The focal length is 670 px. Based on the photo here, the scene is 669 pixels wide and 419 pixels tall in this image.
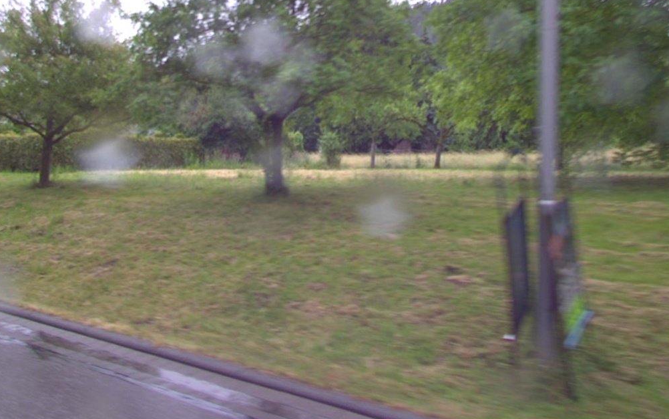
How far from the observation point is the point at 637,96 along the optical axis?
39.8 feet

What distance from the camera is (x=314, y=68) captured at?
344 inches

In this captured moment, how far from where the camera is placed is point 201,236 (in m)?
8.95

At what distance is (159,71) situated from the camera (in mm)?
10396

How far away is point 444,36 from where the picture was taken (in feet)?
44.1

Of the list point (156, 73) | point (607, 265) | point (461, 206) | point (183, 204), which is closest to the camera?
point (607, 265)

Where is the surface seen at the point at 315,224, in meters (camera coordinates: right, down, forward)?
(-0.26, 0.19, 8.77)

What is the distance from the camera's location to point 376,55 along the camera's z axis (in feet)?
33.3

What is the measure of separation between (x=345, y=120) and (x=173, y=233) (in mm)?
4884

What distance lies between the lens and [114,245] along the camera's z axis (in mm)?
9122

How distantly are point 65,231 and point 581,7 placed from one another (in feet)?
30.0

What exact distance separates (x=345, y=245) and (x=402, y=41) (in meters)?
4.63

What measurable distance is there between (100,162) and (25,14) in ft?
38.4

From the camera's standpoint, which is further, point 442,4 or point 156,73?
point 442,4

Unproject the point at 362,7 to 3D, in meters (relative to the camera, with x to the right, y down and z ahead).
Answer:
(0.39, -2.74, 9.17)

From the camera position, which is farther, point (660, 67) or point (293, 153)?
point (293, 153)

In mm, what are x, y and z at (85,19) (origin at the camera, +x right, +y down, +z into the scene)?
(-5850, -4332, 14905)

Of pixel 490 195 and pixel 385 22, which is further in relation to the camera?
pixel 490 195

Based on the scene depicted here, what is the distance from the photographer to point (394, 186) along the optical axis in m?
12.5

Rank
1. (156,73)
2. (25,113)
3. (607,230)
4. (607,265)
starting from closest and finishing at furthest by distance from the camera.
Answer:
(607,265), (607,230), (156,73), (25,113)

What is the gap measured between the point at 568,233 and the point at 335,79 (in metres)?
3.32

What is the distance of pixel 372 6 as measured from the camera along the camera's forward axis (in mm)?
8981

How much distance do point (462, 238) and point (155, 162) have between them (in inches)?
862
